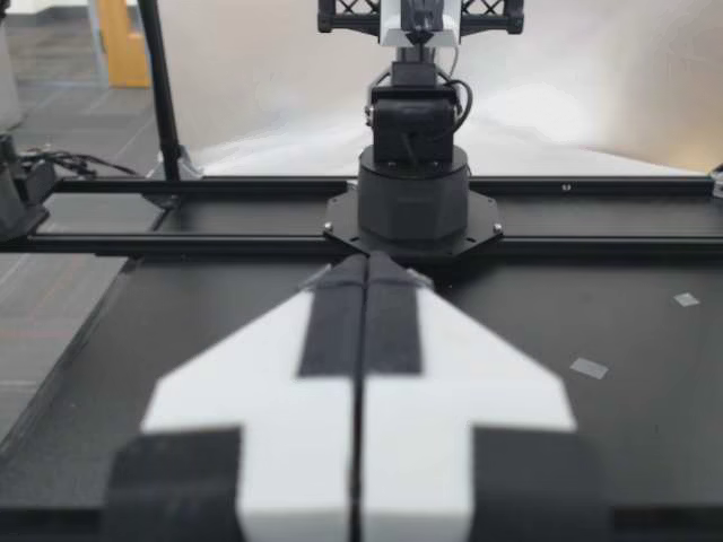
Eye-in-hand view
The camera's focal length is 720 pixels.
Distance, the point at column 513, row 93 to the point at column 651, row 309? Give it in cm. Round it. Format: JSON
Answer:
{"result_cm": 45}
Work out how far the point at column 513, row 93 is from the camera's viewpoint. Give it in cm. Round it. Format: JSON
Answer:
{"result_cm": 103}
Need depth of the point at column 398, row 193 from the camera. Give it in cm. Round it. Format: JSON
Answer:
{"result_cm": 73}
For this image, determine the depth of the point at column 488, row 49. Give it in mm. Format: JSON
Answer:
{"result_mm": 1004}
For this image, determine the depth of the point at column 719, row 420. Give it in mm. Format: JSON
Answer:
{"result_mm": 554}
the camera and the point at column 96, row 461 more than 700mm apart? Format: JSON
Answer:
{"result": false}
